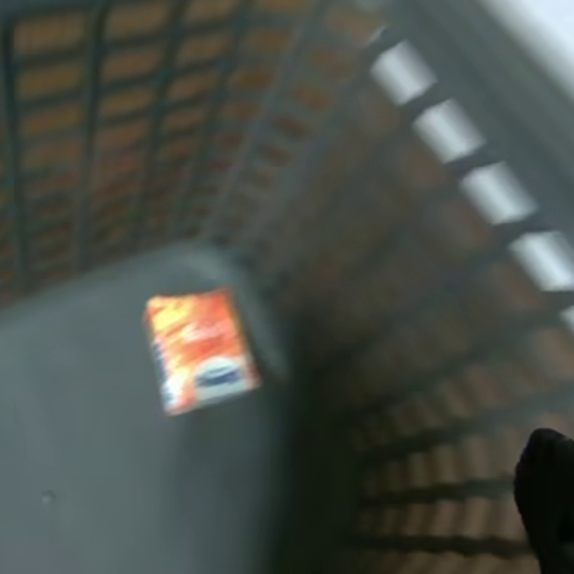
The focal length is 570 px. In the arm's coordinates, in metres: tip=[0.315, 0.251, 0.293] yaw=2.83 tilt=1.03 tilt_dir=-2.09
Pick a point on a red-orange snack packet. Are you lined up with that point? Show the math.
Red-orange snack packet: pixel (200, 353)
Going straight down, the gripper lands at: (80, 553)
Offset right in the image ≈ 0.056 m
Offset up in the image ≈ 0.114 m
Image right, in the arm's axes = (cos(yaw), sin(yaw)) = (cos(2.83), sin(2.83)) = (-0.952, 0.307)
Image up, in the arm's axes = (-sin(yaw), cos(yaw)) = (-0.307, -0.952)
Move = offset right · image right + offset up · image up = 0.056 · (-0.952, 0.307) + 0.114 · (-0.307, -0.952) = (-0.088, -0.091) m
New position = tip + move = (0.315, 0.251) + (-0.088, -0.091) = (0.227, 0.160) m
Length of the move = √((-0.088)² + (-0.091)²) = 0.127 m
Lined up (within 0.02 m)? 0.127 ≥ 0.02, so no
